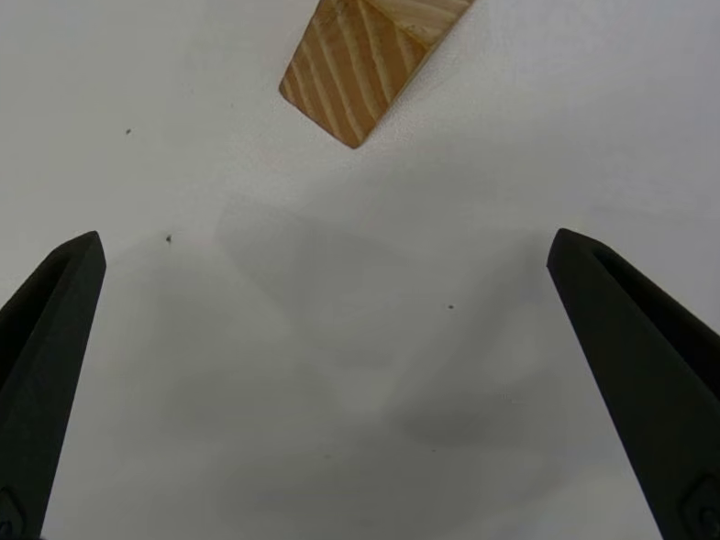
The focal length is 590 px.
The distance of pixel x=76, y=23 from the triangular block @ x=380, y=66 is about 0.079 m.
For pixel x=76, y=23 versus pixel x=716, y=434, closer to the camera is pixel x=716, y=434.
The distance between the lens and the triangular block @ x=380, y=66 is 0.127 m.
The picture puts pixel x=114, y=324 at a depth of 0.153 m.
Pixel x=484, y=258 has a depth from the camera of 0.152 m.
The actual distance between pixel x=114, y=324 and pixel x=484, y=258 is close to 0.098 m.
